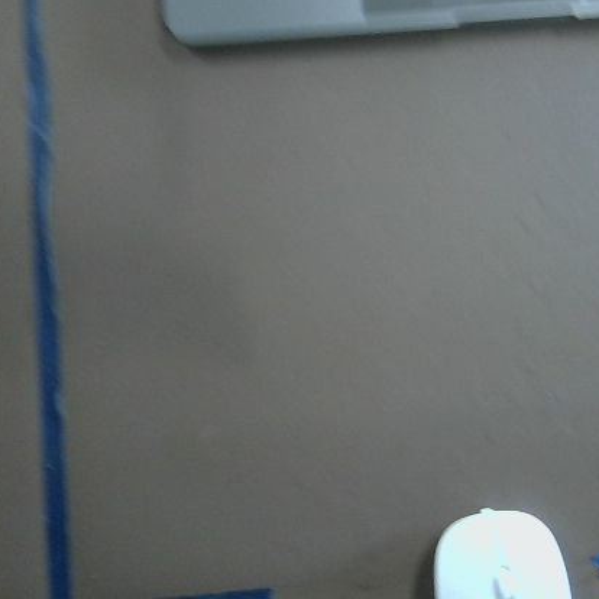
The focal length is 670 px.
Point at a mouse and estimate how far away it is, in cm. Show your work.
Location: (496, 554)
Endpoints: (436, 553), (560, 553)
Size in pixels = 560 - 436 = 124 px
Real size ~ 5.1 cm
Depth = focal length * real size / size in pixels = 670 * 5.1 / 124 = 27.6 cm
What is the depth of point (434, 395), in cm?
27.4
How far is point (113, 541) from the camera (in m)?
0.270
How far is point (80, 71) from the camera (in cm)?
26.9
